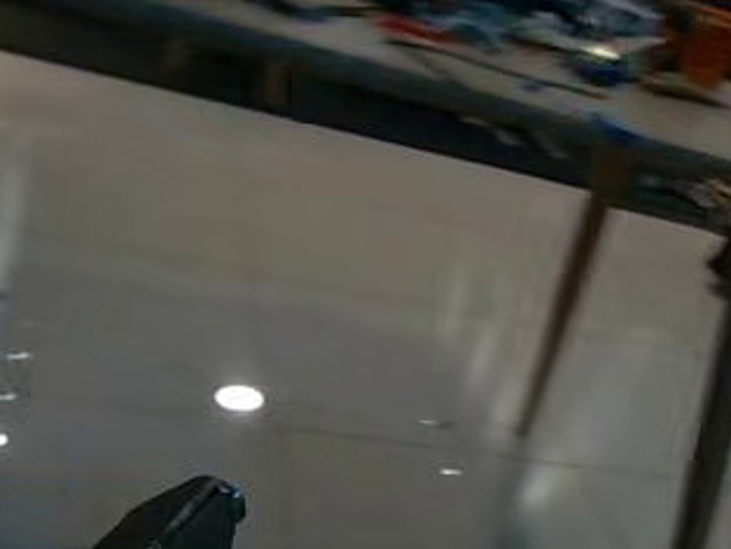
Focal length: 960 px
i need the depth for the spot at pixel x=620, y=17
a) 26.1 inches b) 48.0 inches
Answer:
b
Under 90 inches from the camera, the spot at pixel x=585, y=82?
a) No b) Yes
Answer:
b
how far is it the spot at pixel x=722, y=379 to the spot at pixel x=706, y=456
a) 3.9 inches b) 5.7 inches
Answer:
a
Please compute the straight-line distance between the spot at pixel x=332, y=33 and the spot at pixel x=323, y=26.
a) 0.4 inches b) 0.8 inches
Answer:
b
